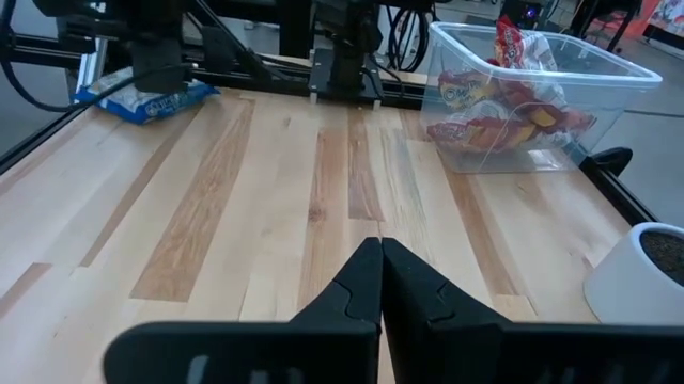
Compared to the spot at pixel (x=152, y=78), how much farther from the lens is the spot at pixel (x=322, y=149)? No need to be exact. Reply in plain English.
110 mm, approximately.
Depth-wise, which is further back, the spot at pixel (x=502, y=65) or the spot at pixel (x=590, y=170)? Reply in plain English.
the spot at pixel (x=590, y=170)
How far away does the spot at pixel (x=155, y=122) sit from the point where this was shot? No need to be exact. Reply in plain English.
I'd say 495 mm.
